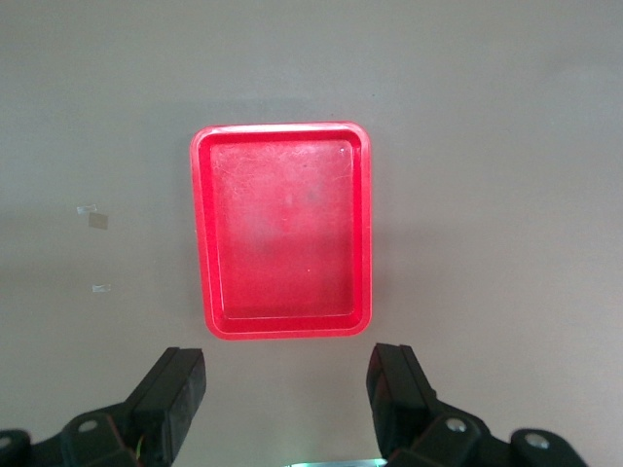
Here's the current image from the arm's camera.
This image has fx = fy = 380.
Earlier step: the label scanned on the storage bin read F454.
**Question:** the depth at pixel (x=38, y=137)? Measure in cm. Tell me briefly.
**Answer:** The camera is 57.0 centimeters from pixel (x=38, y=137).

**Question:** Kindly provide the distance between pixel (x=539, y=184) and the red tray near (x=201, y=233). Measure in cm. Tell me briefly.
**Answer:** Roughly 53.5 centimeters in a straight line.

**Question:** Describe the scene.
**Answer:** A shallow container lies on a plain grey surface, with a few small bits of tape to its left. Two black gripper fingers reach in from the bottom corners, and a bright pale-blue edge shows between them.

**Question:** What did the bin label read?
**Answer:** F454

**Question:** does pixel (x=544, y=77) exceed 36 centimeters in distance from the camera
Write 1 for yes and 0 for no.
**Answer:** 1

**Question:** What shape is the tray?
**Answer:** Rectangle with rounded corners

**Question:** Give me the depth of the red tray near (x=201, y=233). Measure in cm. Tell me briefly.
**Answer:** Close to 57.6 centimeters.

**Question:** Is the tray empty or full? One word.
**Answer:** Empty

